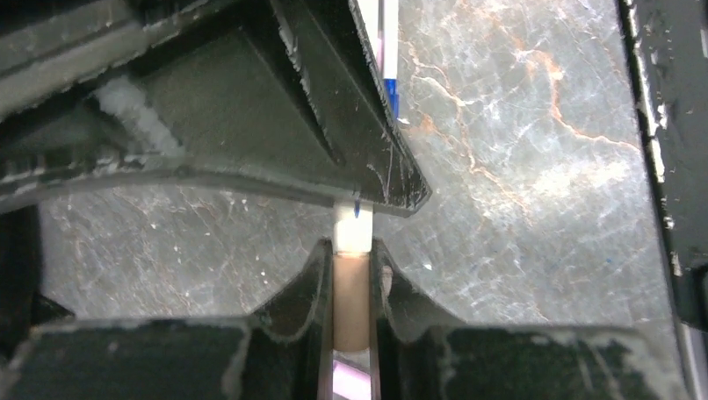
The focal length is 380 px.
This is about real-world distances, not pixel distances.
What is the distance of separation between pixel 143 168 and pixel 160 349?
4.9 cm

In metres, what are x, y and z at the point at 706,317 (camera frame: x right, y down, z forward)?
(0.250, 0.084, 0.264)

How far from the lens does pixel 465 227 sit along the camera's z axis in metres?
0.28

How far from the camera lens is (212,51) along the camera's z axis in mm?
86

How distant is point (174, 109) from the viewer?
0.08 m

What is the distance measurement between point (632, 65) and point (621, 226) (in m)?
0.11

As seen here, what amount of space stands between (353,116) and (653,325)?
29.7cm

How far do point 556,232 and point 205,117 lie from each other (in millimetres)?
262

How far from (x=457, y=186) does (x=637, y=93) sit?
132 mm

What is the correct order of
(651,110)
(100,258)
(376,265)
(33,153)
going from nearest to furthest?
(33,153) → (376,265) → (651,110) → (100,258)

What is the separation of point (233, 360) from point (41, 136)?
5.8 cm

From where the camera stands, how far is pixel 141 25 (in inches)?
2.63

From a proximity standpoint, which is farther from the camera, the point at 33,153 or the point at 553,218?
the point at 553,218

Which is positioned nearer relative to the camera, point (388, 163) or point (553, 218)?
point (388, 163)

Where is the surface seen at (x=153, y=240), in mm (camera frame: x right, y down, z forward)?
(-168, 34, 318)

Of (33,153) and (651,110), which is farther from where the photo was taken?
(651,110)

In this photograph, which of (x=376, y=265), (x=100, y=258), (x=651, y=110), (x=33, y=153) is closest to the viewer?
(x=33, y=153)

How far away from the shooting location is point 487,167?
0.27 meters

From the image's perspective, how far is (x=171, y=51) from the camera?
7.7cm

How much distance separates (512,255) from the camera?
27.9cm

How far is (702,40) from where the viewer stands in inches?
9.31

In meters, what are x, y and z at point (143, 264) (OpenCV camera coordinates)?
(-0.179, 0.055, 0.324)

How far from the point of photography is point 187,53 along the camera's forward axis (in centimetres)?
8.1
